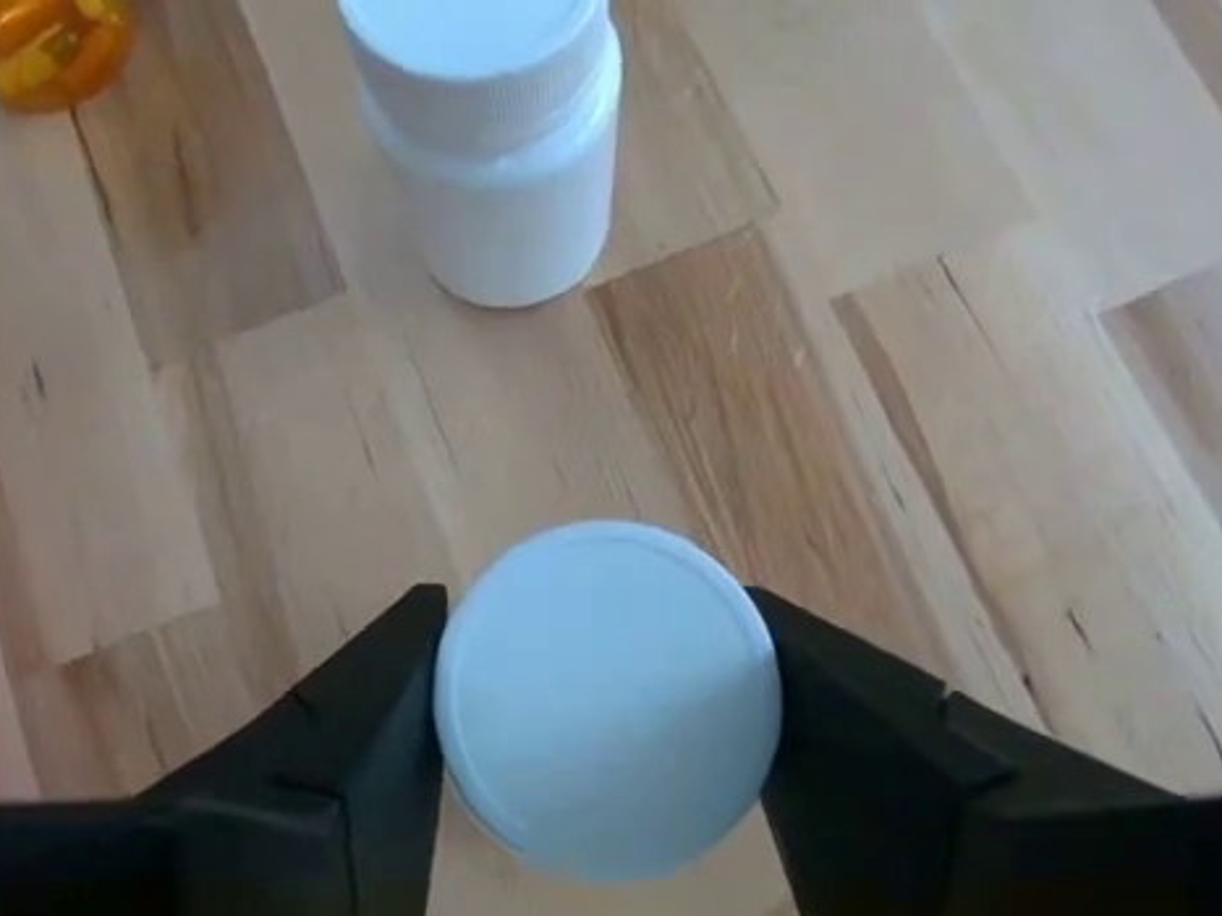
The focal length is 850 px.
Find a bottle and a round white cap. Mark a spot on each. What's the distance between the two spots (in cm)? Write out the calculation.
Bottle: pixel (493, 74), depth ≈ 10.3 cm
Round white cap: pixel (608, 681), depth ≈ 8.4 cm
Offset in the image plane ≈ 7.0 cm
Depth offset = 10.3 − 8.4 = 1.9 cm
Distance = √(offset in the image plane² + depth offset²) = √(7.0² + 1.9²) = 7.3 cm
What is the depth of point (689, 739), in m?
0.084
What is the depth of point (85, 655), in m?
0.162
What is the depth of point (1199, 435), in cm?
15.8
